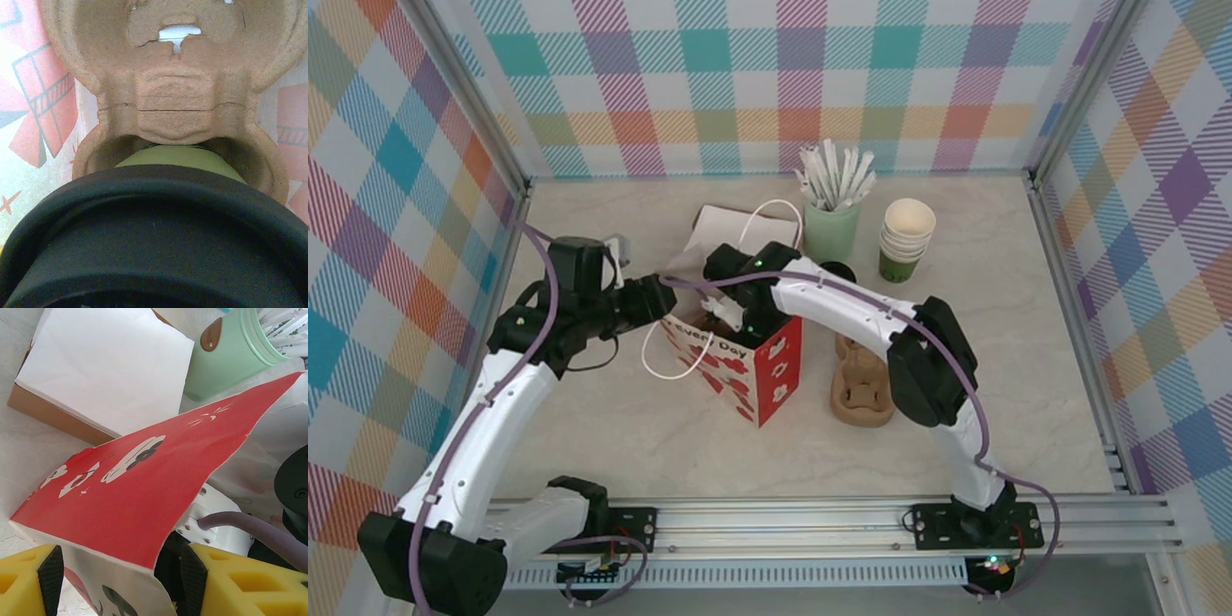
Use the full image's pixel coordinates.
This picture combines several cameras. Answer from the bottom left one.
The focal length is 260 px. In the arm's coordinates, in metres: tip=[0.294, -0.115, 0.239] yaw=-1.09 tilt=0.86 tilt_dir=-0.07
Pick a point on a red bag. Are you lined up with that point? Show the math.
Red bag: pixel (136, 492)
Going straight down, the gripper lands at: (16, 536)
Offset right in the image ≈ 0.005 m
Offset up in the image ≈ 0.023 m
Image right, in the arm's axes = (cos(yaw), sin(yaw)) = (cos(-1.09), sin(-1.09)) = (0.462, -0.887)
Image up, in the arm's axes = (-sin(yaw), cos(yaw)) = (0.887, 0.462)
Move = offset right × image right + offset up × image up = 0.005 × (0.462, -0.887) + 0.023 × (0.887, 0.462) = (0.023, 0.006) m
New position = tip + move = (0.294, -0.115) + (0.023, 0.006) = (0.317, -0.109) m
Length of the move = √(0.023² + 0.006²) = 0.024 m
Lined up (within 0.02 m)? 0.024 ≥ 0.02, so no
